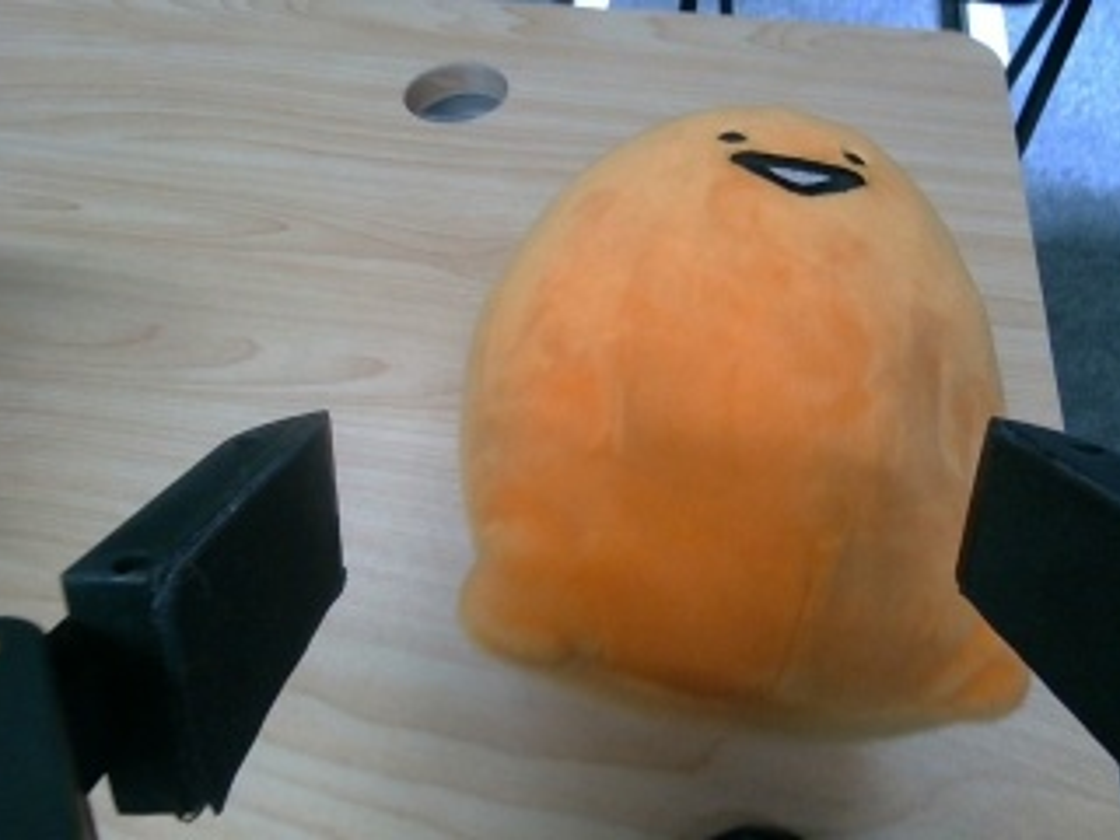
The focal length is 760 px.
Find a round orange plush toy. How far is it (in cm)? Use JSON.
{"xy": [733, 404], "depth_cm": 13.0}
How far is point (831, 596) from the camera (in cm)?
13.0
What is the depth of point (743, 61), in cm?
36.4
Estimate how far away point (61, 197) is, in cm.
33.2
